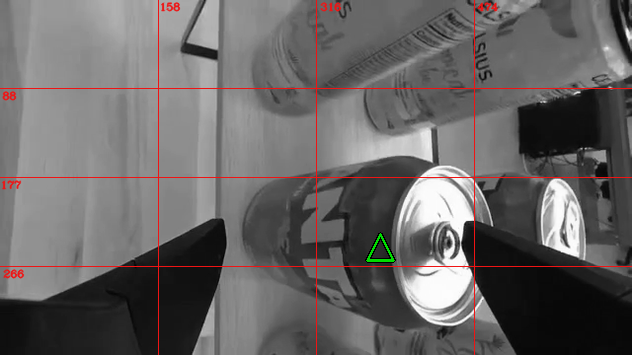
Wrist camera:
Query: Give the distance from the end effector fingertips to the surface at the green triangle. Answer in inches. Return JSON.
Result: {"result_in": 0.5}
